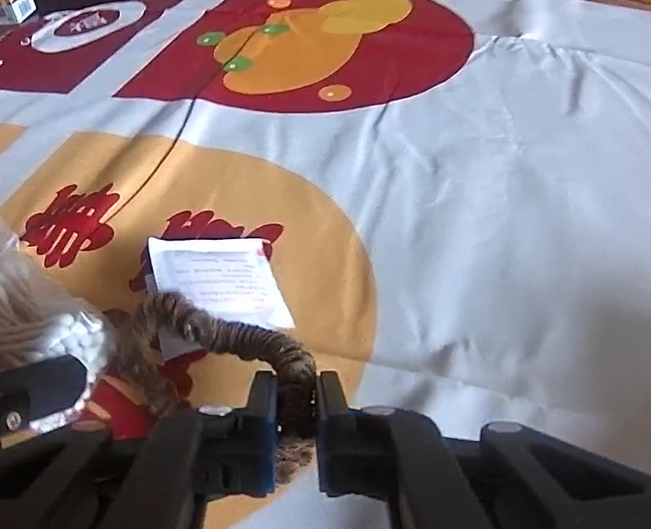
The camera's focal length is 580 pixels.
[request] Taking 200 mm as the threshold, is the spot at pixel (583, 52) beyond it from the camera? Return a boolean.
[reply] true
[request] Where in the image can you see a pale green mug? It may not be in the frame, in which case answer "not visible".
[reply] not visible
